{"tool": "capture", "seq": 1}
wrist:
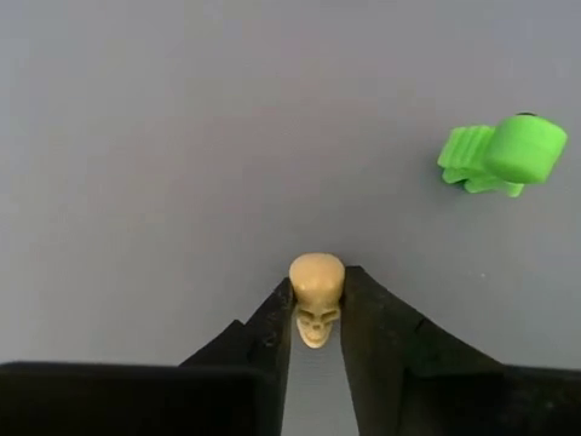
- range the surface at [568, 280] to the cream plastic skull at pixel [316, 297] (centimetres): 6
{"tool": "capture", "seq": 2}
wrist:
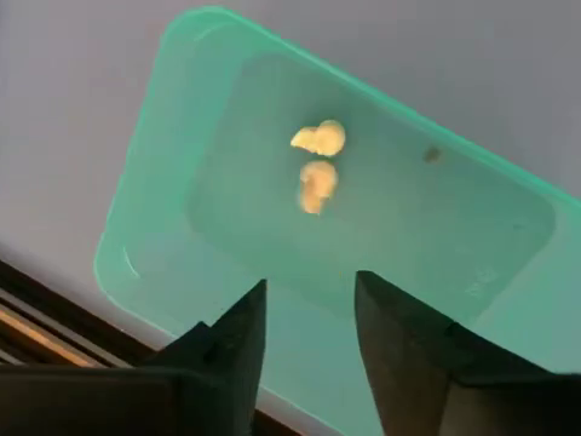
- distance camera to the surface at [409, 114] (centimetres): 18
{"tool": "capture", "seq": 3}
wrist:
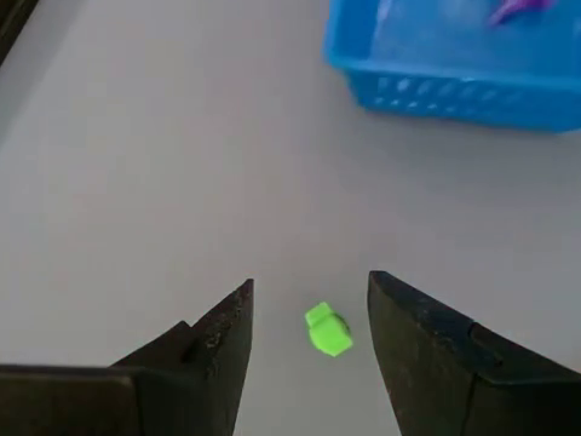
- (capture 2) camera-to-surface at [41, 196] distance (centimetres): 23
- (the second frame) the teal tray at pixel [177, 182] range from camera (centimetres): 21
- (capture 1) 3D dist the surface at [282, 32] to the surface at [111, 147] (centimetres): 6
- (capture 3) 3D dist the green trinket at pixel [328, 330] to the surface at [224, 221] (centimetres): 7
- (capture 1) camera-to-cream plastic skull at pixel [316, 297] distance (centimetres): 10
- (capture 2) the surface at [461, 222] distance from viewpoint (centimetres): 19
